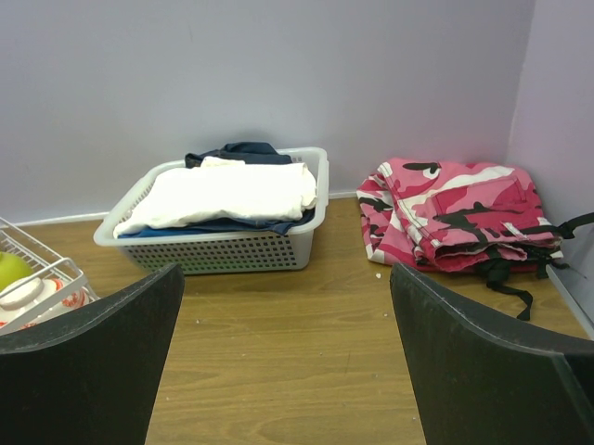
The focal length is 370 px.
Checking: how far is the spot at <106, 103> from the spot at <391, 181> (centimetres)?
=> Approx. 54.7cm
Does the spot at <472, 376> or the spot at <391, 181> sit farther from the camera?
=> The spot at <391, 181>
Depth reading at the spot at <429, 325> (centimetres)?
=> Approx. 10.5cm
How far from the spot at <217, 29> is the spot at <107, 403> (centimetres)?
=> Approx. 62.3cm
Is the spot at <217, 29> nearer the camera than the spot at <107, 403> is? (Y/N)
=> N
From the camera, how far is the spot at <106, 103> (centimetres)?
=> Approx. 67.6cm
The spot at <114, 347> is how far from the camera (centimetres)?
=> Approx. 9.6cm
